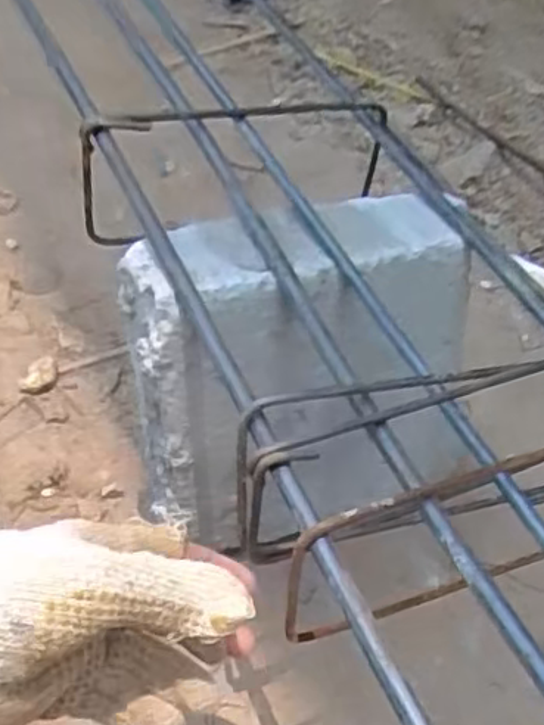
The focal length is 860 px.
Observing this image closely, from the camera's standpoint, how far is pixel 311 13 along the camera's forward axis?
4.158ft

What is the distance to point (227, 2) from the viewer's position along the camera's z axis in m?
1.242

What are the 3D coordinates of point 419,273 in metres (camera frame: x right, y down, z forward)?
(0.086, -0.049, 0.505)

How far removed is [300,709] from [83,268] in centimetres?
50.5

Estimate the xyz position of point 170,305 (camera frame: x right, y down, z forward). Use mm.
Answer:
(-50, -26, 464)

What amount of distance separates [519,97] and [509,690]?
29.16 inches

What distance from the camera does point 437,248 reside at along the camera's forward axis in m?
0.502

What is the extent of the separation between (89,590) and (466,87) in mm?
911

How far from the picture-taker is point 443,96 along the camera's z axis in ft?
3.462

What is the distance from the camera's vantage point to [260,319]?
1.579 feet

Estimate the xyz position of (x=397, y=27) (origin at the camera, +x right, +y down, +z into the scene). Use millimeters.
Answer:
(168, -419, 1193)

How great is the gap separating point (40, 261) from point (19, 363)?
139 millimetres

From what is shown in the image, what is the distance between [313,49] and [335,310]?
750 mm

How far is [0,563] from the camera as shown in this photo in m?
0.304

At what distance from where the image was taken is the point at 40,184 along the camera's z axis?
1015mm

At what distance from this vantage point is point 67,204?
3.256ft

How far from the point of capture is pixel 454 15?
3.907 feet
